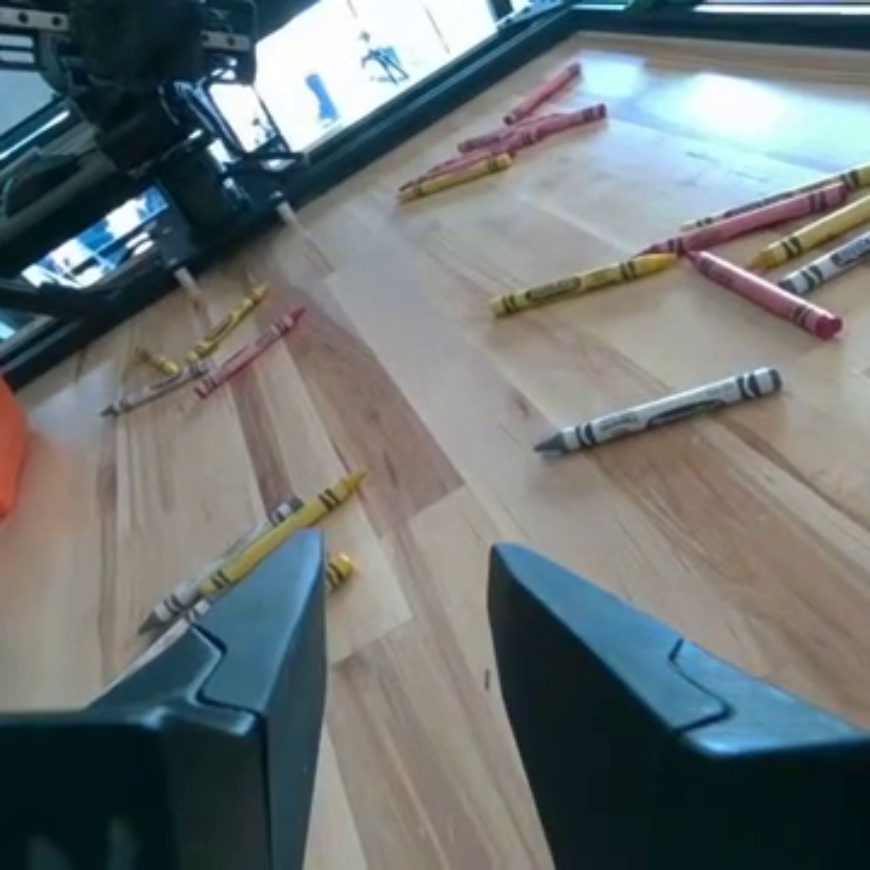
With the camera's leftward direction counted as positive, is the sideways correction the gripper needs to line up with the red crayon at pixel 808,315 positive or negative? negative
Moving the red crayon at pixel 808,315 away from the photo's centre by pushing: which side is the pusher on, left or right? left
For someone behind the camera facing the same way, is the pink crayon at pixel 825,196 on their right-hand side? yes
